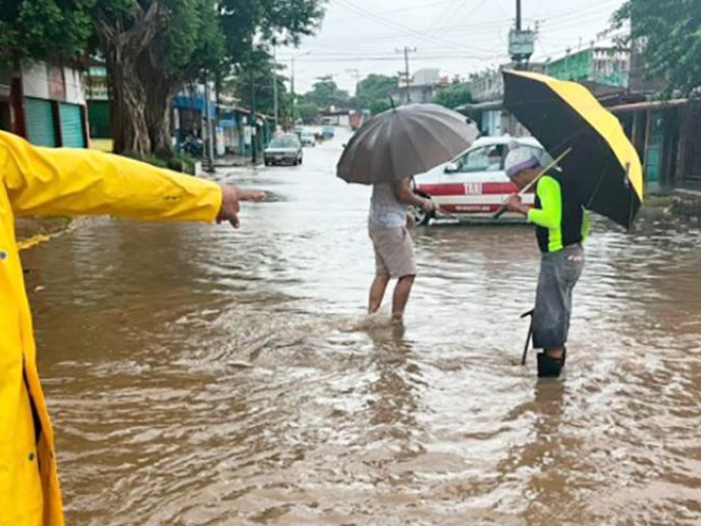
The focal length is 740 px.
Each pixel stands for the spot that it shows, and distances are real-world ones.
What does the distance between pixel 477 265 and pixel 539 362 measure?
4.56 m

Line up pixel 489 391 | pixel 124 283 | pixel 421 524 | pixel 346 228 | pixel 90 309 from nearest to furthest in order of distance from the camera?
pixel 421 524
pixel 489 391
pixel 90 309
pixel 124 283
pixel 346 228

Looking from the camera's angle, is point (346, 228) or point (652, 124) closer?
point (346, 228)

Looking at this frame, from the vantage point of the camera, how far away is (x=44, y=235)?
1146 centimetres

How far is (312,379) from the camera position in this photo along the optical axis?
500 cm

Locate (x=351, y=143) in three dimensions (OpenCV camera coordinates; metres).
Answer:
(0.01, -0.99, 6.18)

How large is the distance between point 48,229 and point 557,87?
977 centimetres

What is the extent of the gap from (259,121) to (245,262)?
48.7 meters

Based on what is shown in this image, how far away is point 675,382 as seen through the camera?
4833 mm

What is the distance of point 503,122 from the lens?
3982 cm

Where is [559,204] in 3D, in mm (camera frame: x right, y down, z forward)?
(1260, -351, 4405)

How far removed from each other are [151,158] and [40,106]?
3.34 m

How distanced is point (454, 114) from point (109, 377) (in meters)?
3.37

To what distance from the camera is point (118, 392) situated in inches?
185

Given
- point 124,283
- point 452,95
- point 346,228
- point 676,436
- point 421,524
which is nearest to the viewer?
point 421,524

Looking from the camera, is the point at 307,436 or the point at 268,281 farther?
the point at 268,281

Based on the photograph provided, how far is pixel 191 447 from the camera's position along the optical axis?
3.92m

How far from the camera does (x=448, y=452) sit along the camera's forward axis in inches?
151

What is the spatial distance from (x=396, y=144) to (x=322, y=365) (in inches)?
71.0

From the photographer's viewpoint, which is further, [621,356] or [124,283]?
[124,283]

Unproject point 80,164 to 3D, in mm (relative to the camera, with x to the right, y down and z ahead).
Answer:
(-728, -265, 2035)

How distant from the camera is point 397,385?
4858 mm

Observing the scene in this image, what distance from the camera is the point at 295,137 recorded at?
129ft
